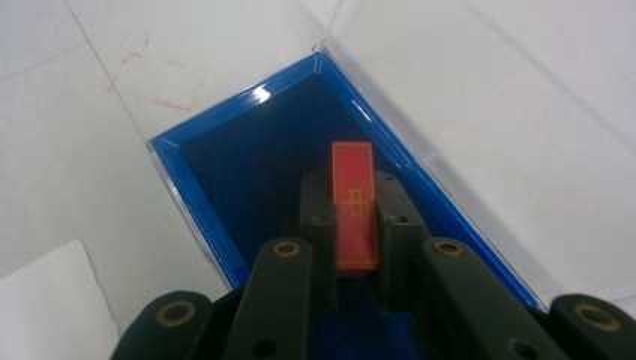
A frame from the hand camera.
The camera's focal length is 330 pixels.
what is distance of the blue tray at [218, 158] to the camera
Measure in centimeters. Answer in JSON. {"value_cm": 12.6}
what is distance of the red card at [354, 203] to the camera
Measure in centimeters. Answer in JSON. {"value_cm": 8.8}
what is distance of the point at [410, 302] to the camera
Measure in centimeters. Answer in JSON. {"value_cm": 7.7}
